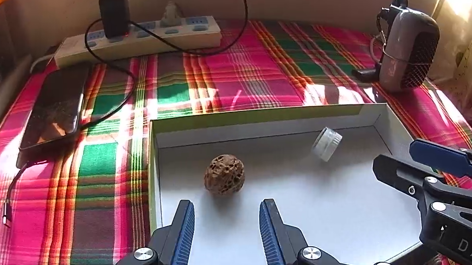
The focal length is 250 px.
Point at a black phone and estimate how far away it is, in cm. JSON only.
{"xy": [51, 127], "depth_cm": 20.6}
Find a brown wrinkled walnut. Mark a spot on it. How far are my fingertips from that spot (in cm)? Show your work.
Where the fingertips would meet: pixel (225, 208), depth ≈ 13.1 cm
Brown wrinkled walnut: pixel (224, 172), depth ≈ 16.8 cm
Forward = object depth - fingertip depth = 16.8 - 13.1 = 3.7 cm
Right of the fingertips ≈ -0.1 cm
Down from the fingertips ≈ -1.5 cm
Distance = sqrt(forward^2 + right^2 + down^2) = sqrt(3.7^2 + (-0.1)^2 + (-1.5)^2) = 4.0 cm
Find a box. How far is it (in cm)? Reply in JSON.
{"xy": [346, 214], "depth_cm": 17.9}
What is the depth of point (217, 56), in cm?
32.6
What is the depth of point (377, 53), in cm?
40.5
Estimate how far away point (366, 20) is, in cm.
46.5
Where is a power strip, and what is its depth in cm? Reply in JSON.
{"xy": [196, 32], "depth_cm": 32.3}
